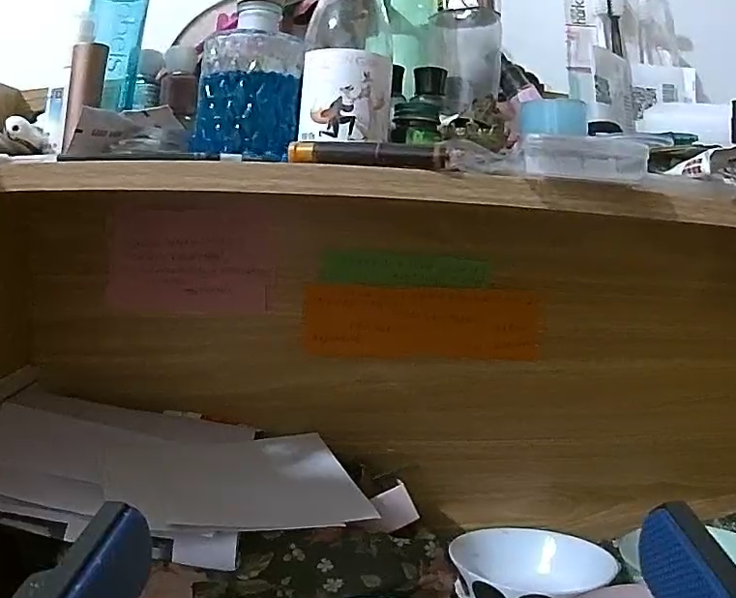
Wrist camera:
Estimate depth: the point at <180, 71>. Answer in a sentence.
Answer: The point at <180, 71> has a depth from the camera of 41.3 cm.
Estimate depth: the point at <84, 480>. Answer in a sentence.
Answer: The point at <84, 480> has a depth from the camera of 35.1 cm.
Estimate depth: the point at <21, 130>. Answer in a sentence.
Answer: The point at <21, 130> has a depth from the camera of 30.0 cm.
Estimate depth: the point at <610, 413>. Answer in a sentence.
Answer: The point at <610, 413> has a depth from the camera of 53.2 cm.
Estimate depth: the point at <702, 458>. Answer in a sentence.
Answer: The point at <702, 458> has a depth from the camera of 54.5 cm.
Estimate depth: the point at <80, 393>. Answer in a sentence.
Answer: The point at <80, 393> has a depth from the camera of 50.1 cm.
